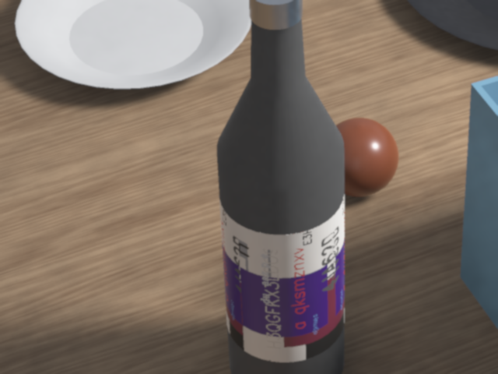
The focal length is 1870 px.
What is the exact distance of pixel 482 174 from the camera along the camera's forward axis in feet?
3.932

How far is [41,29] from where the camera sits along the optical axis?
4.900ft

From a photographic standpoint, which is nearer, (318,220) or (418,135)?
(318,220)

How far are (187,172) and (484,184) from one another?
0.873 feet

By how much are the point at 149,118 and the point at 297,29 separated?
40.1 cm

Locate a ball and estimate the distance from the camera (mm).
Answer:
(367, 156), 1313 mm

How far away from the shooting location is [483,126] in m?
1.174

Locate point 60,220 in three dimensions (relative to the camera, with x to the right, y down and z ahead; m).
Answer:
(-0.136, 0.024, 1.344)

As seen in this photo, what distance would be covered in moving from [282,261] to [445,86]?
371mm

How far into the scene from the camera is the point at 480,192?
1210mm

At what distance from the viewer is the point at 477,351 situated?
1.234 m

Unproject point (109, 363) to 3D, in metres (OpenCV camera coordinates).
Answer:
(-0.093, 0.117, 1.237)

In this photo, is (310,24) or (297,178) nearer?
(297,178)

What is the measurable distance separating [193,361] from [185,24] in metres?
0.367

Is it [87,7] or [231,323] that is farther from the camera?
[87,7]

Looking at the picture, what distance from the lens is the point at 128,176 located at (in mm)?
1377

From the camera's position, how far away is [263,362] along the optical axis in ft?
3.881

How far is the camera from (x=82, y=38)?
149.9 cm
